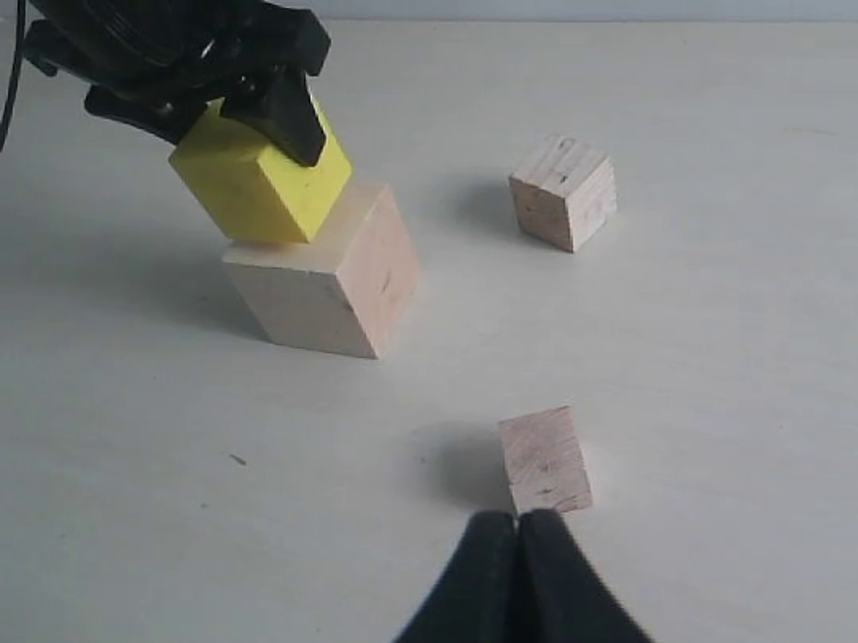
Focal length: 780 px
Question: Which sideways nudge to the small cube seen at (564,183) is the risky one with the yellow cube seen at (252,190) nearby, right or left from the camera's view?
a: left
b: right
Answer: a

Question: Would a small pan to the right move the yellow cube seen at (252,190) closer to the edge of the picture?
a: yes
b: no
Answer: a

